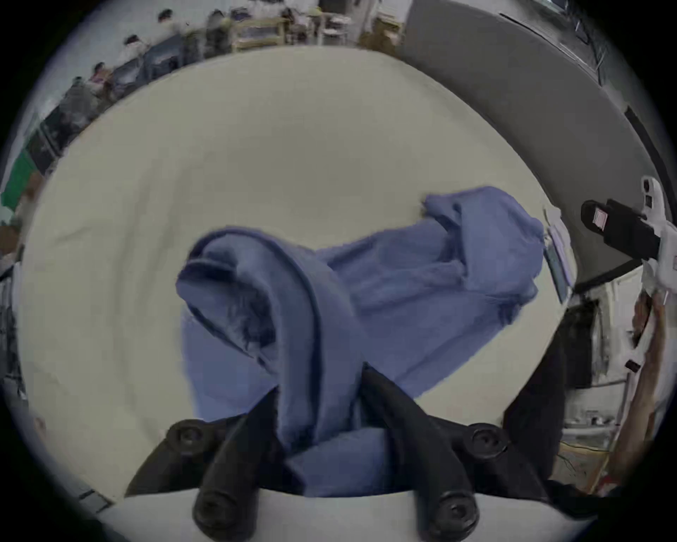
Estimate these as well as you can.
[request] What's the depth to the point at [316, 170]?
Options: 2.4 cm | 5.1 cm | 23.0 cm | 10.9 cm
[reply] 23.0 cm
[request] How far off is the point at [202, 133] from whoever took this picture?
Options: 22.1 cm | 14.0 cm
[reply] 22.1 cm
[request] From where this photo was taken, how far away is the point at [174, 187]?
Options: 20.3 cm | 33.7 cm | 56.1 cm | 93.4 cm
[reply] 20.3 cm
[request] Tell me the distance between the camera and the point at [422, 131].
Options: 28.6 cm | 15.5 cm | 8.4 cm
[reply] 28.6 cm
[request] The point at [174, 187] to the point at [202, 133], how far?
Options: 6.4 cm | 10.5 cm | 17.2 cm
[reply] 10.5 cm
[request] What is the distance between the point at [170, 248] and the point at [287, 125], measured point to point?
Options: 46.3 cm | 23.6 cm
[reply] 23.6 cm
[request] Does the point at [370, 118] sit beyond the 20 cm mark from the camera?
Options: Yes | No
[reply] Yes
